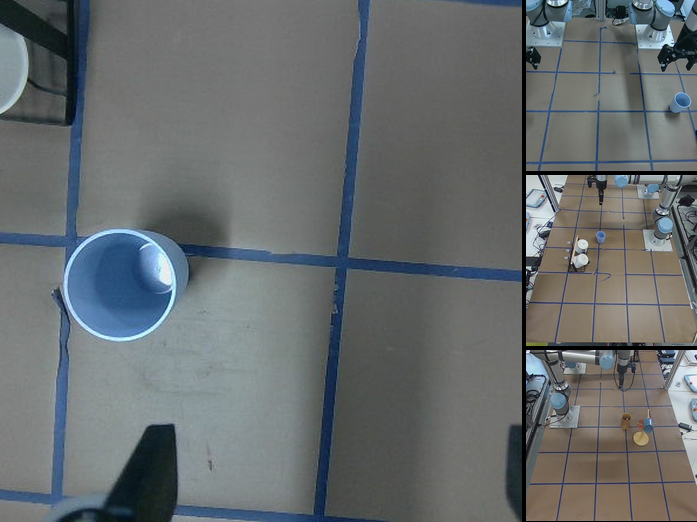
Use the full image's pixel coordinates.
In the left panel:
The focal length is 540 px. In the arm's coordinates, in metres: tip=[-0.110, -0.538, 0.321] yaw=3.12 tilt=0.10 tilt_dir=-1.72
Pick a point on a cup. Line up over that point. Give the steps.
Cup: at (124, 285)
Spot straight below the gripper: (308, 301)
Gap right in the picture ≈ -0.159 m
Gap up in the picture ≈ 0.020 m
Picture right, in the arm's axes = (cos(yaw), sin(yaw)) = (cos(3.12), sin(3.12)) = (-1.000, 0.022)
Picture up, in the arm's axes = (-sin(yaw), cos(yaw)) = (-0.022, -1.000)
Move = gap right × picture right + gap up × picture up = -0.159 × (-1.000, 0.022) + 0.020 × (-0.022, -1.000) = (0.159, -0.023) m
Goal = tip + move = (-0.110, -0.538) + (0.159, -0.023) = (0.049, -0.561) m
Length of the move = √(0.159² + (-0.023)²) = 0.161 m
Lined up before the move (within 0.02 m)? 0.161 ≥ 0.02, so no
